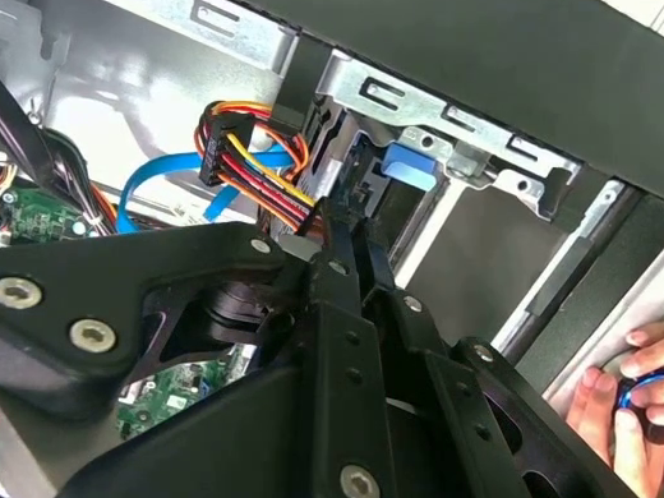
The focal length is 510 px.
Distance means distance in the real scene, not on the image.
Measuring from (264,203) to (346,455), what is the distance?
104 mm

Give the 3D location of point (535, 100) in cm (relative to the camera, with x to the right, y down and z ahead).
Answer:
(5.5, -4.0, 13.9)

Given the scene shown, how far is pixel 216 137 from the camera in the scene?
0.157 m

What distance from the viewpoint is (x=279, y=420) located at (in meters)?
0.077

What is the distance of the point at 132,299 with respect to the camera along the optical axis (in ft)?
0.263

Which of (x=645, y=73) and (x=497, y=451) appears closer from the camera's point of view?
(x=497, y=451)

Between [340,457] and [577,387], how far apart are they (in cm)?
42.8

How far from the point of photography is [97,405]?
69 millimetres

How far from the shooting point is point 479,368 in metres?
0.117

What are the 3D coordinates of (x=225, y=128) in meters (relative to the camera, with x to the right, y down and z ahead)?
(-0.034, -0.038, 0.158)

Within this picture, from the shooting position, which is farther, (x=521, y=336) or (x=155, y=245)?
(x=521, y=336)

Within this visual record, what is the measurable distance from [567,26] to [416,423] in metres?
0.106

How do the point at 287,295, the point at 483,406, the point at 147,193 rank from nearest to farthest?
the point at 483,406, the point at 287,295, the point at 147,193

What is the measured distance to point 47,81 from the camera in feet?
0.743

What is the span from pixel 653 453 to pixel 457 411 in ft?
1.346

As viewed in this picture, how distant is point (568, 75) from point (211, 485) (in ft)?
0.431

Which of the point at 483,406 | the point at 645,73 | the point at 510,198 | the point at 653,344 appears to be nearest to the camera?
the point at 483,406

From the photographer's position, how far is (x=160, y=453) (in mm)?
63

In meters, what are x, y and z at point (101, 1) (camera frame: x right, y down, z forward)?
(-0.123, -0.132, 0.266)

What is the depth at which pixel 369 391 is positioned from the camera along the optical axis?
8.2 cm

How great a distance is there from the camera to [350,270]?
0.130m

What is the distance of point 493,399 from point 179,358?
69 mm
